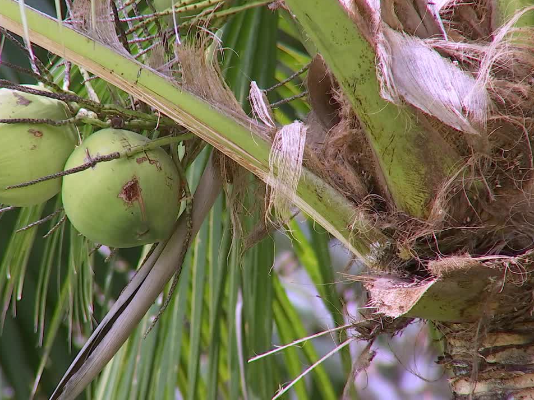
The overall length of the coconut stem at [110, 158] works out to 0.3m.
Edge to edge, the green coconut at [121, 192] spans 0.2m.
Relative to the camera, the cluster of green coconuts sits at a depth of 1.7m.
